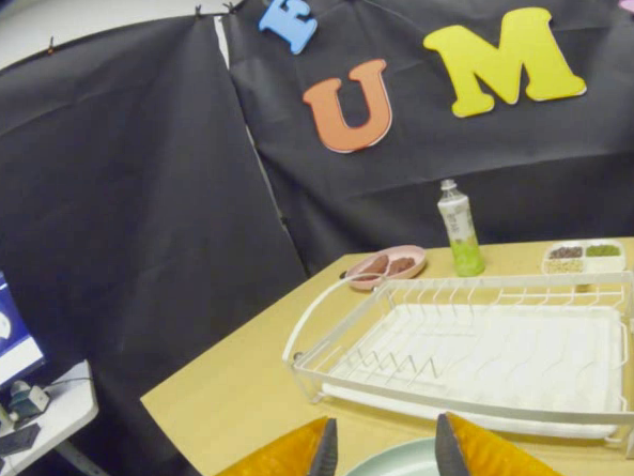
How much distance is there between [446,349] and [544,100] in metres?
0.712

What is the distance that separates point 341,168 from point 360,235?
0.840ft

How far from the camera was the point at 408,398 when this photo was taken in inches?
10.86

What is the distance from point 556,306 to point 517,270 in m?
0.216

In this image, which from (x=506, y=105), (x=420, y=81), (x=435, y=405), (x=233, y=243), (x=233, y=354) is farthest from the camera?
(x=233, y=243)

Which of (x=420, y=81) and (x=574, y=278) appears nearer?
(x=574, y=278)

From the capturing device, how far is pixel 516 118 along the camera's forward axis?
27.34 inches

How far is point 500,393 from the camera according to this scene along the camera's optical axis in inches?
10.59

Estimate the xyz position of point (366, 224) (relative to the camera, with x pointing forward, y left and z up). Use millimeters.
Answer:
(1069, -151, 50)

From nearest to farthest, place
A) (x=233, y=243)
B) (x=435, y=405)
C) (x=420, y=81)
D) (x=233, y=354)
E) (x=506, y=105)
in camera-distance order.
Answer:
(x=435, y=405)
(x=233, y=354)
(x=506, y=105)
(x=420, y=81)
(x=233, y=243)

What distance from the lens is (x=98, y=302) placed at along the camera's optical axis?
31.03 inches

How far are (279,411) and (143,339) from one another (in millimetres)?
641

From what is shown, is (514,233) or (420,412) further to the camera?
(514,233)

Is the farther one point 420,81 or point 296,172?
point 296,172

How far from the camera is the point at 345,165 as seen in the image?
106.6cm

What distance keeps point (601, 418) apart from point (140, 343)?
1.015 meters

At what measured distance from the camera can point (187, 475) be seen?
2.700 ft

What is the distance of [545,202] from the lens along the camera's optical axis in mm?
701

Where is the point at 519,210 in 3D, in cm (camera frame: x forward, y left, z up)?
(75.4, -49.6, 9.5)

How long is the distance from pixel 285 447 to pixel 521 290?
51.8cm

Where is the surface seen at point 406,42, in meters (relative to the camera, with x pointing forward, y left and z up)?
(0.802, -0.208, 0.650)

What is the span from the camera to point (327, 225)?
3.825 feet

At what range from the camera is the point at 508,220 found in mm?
784
